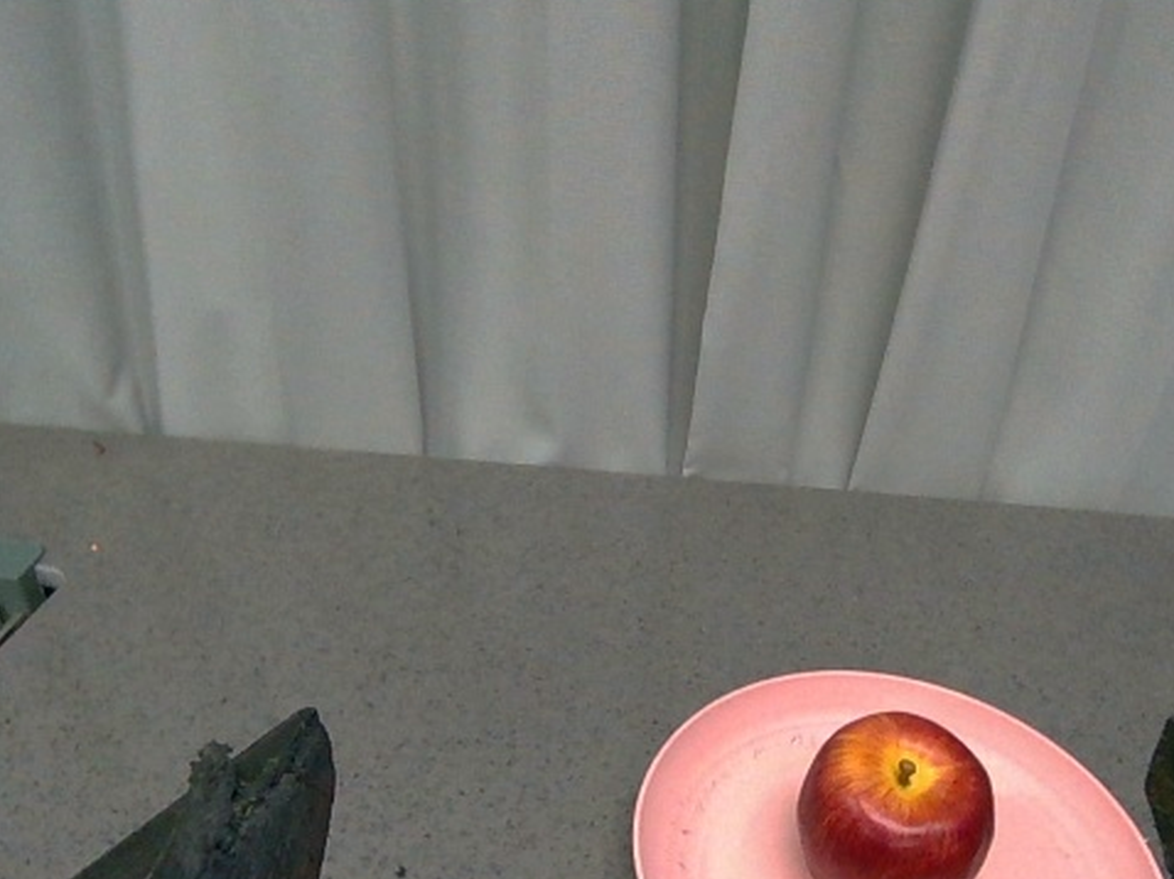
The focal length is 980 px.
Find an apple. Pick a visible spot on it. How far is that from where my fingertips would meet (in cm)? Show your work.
Where the fingertips would meet: pixel (741, 745), depth ≈ 10.2 cm
Apple: pixel (897, 791), depth ≈ 38.7 cm
Ahead = object depth − fingertip depth = 38.7 − 10.2 = 28.5 cm
Right of the fingertips ≈ 9.1 cm
Down from the fingertips ≈ 7.0 cm
Total distance = √(ahead² + right² + down²) = √(28.5² + 9.1² + 7.0²) = 30.7 cm
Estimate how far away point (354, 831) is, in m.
0.446
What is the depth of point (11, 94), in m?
0.631
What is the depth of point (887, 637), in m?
0.598
